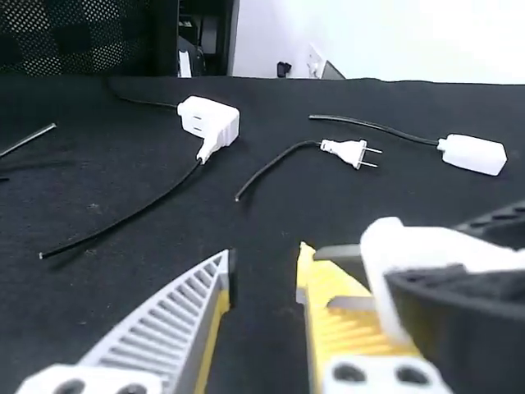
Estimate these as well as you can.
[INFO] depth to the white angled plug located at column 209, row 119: 30.7 cm
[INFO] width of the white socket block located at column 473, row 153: 3.2 cm
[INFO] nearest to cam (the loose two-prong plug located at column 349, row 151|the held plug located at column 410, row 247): the held plug
